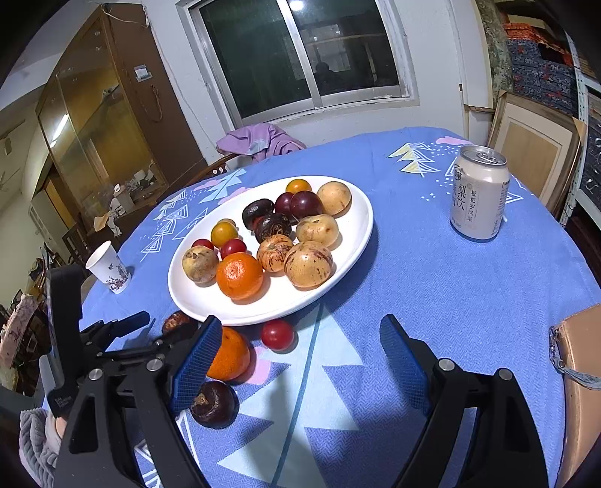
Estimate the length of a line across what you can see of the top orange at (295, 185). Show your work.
Physical span ≈ 3.3 cm
Edge pixels: (285, 187), (309, 183)
Span in the image = sqrt((309 - 285)^2 + (187 - 183)^2) = 24 px
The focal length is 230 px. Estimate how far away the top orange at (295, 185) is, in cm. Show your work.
Distance from the camera = focal length * physical span / span in the image = 230 * 3.3 / 24 = 31.6 cm
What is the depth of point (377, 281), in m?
0.21
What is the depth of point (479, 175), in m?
0.16
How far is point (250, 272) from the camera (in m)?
0.21
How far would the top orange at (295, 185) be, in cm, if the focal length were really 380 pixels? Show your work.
Distance from the camera = focal length * physical span / span in the image = 380 * 3.3 / 24 = 52.2 cm
